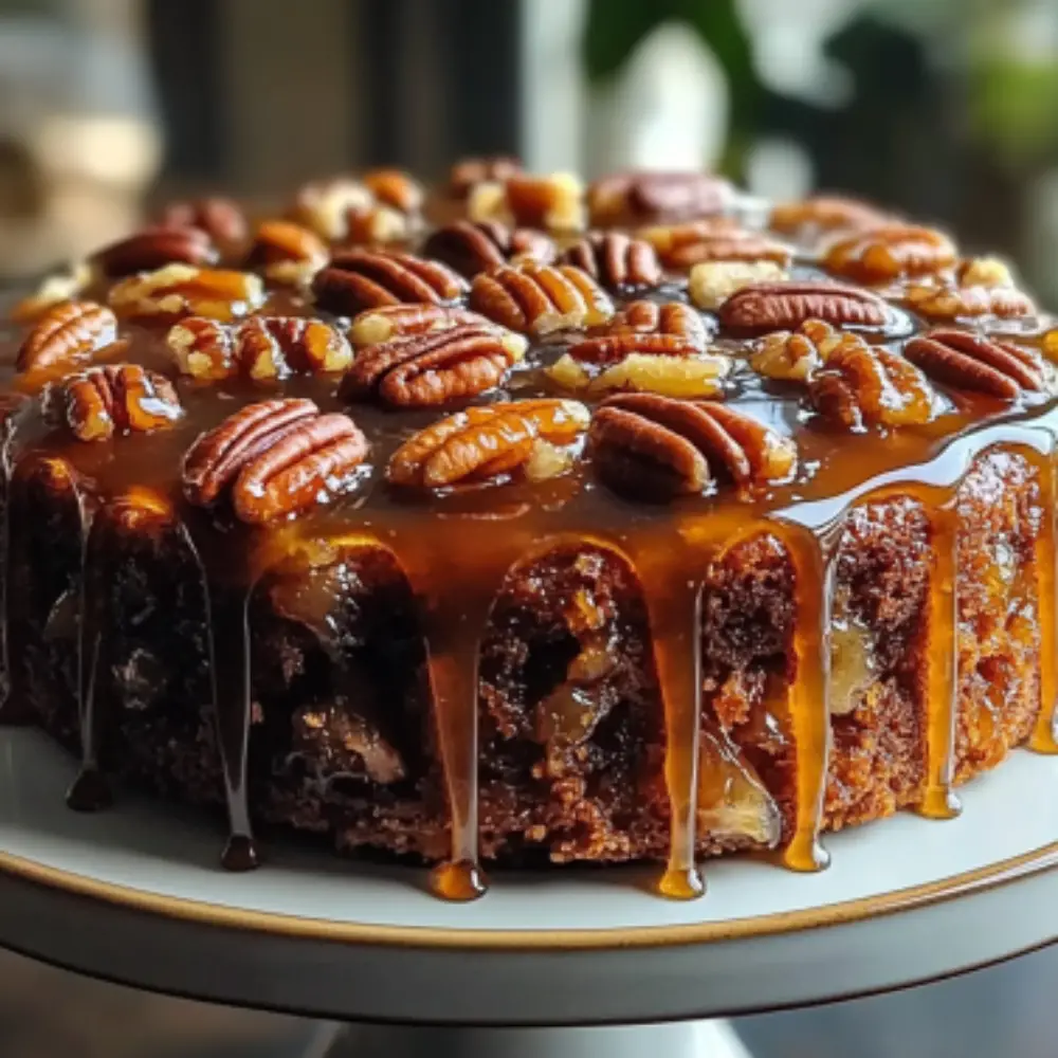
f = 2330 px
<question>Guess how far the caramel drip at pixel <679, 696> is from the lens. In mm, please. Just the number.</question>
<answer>332</answer>
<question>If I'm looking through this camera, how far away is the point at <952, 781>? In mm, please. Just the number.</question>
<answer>360</answer>
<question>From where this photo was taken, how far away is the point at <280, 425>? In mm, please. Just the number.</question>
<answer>352</answer>
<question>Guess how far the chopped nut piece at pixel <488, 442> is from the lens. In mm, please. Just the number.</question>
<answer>342</answer>
